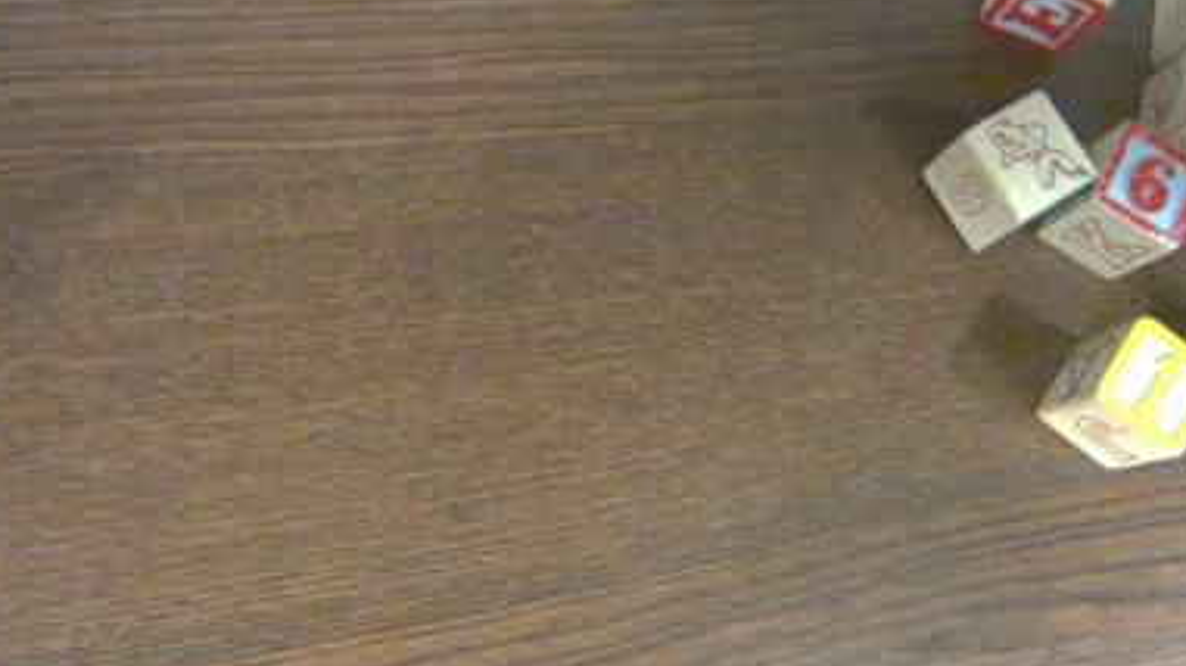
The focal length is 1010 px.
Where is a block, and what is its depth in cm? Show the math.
Pixel: (1128, 399)
Edges: (1090, 453), (1178, 336)
Apparent span = √((1178 − 1090)² + (453 − 336)²) = 146 px
Physical span ≈ 4.1 cm
Distance from the camera = focal length × physical span ÷ apparent span = 1010 × 4.1 ÷ 146 = 28.4 cm
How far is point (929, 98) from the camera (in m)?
0.323
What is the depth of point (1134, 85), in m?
0.335
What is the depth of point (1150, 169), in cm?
29.3
